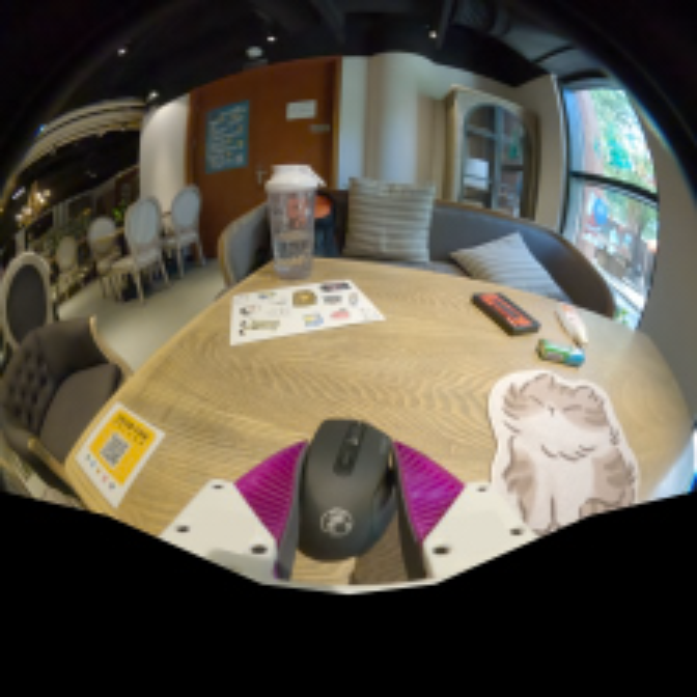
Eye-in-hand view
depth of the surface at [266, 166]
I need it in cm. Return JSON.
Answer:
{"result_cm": 240.2}
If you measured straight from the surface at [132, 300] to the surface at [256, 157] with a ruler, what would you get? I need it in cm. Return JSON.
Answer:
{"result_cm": 210.9}
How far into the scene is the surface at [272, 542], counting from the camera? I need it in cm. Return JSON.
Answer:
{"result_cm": 6.6}
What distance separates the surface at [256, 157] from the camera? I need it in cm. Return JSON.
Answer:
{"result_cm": 232.7}
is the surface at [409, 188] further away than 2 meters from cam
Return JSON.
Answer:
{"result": false}
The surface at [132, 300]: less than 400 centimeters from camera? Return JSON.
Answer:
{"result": true}
